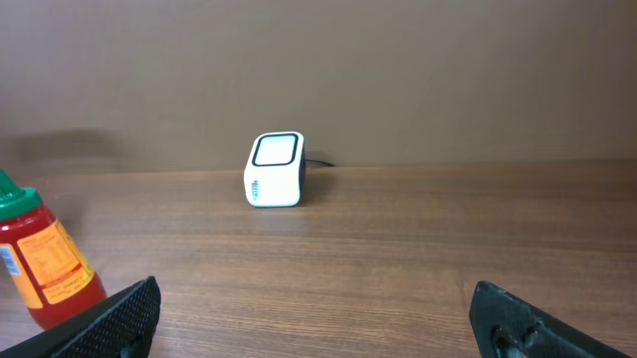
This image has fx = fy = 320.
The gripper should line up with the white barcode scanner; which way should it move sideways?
Left
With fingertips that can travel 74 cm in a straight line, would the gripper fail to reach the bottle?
No
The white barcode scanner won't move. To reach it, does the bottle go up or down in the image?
Up
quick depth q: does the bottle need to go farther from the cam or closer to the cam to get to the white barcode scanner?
Farther
